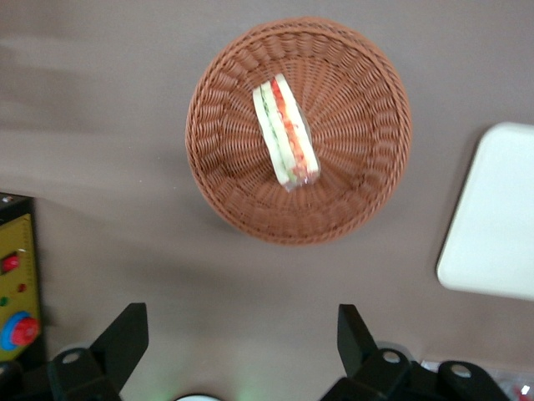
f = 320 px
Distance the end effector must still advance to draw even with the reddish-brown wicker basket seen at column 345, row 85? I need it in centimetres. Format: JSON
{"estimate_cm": 30.7}
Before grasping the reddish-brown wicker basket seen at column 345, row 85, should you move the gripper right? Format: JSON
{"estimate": true}
